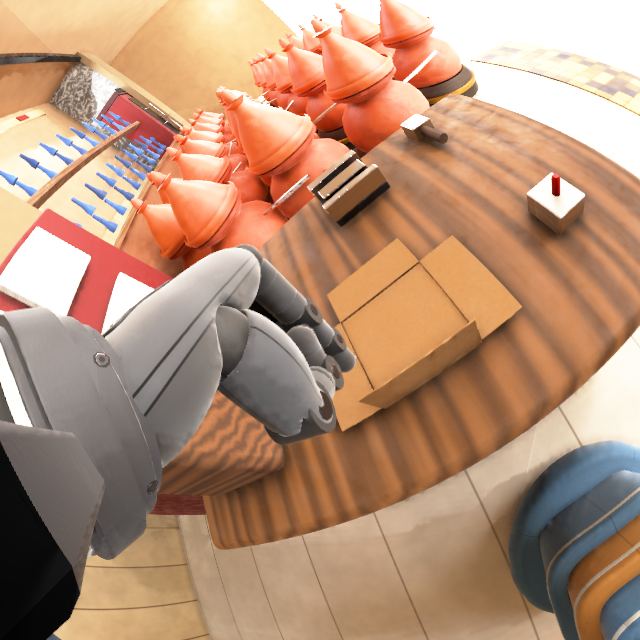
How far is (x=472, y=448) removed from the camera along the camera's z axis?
0.25 metres

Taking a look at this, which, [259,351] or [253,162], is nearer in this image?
[259,351]

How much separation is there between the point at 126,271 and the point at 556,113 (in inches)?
101.26

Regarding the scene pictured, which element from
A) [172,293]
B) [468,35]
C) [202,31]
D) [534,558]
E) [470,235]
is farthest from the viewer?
[202,31]

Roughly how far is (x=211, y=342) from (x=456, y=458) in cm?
28.9

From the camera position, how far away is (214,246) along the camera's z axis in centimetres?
152.6

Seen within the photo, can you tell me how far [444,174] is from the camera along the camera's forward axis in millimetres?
405

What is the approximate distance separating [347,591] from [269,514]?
3.281 ft

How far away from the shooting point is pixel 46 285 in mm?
664

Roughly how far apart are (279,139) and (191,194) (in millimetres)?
521

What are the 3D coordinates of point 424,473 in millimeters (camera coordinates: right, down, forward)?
(115, 168, 269)

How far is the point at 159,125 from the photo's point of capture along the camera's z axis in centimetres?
372.0

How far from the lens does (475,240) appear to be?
0.33 meters

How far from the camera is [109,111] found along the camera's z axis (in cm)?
309.6

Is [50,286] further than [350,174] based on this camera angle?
Yes

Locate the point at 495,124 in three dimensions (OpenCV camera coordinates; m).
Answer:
(0.323, -0.360, 0.371)

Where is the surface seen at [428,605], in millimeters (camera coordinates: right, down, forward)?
(407, 1071, 635)

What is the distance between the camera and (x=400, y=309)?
0.36 meters

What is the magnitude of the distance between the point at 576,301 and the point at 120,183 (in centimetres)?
542.4

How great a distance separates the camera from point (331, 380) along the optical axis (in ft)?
0.44

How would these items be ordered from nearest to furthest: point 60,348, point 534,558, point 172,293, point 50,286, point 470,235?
point 60,348, point 172,293, point 470,235, point 534,558, point 50,286

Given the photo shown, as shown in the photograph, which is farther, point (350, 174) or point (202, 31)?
point (202, 31)

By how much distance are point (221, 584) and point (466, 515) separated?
155.0cm
